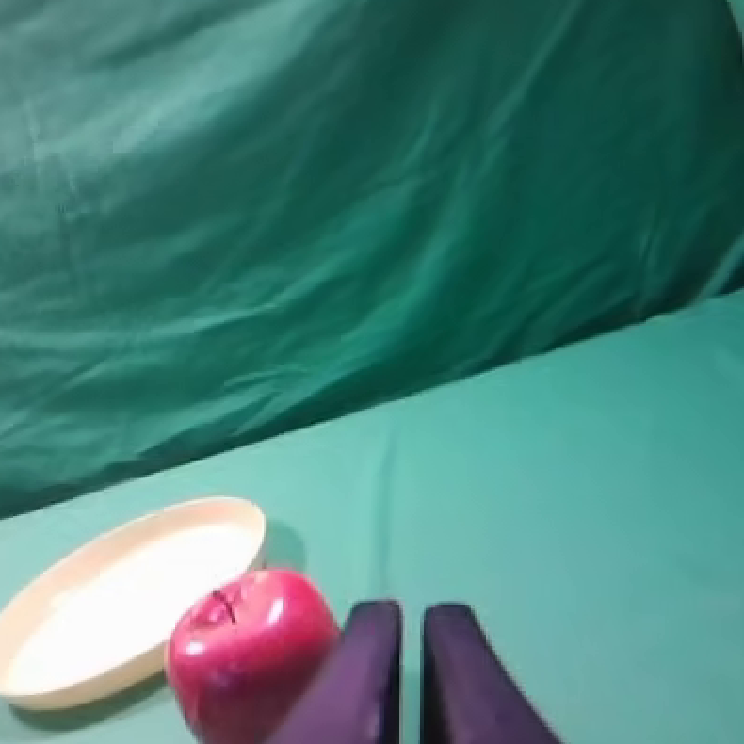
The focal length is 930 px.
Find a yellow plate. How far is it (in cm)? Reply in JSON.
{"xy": [80, 635], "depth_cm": 57.8}
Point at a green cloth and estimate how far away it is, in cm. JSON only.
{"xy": [716, 518], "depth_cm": 45.4}
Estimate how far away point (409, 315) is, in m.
0.76
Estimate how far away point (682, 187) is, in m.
0.70
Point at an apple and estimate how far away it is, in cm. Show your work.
Position in the image: (247, 648)
Endpoints: (187, 720), (310, 580)
Apparent span = √((310 - 187)² + (720 - 580)²) = 186 px
Physical span ≈ 7.6 cm
Depth = focal length × physical span / apparent span = 930 × 7.6 / 186 = 38.0 cm
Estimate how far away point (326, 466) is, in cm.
67.7
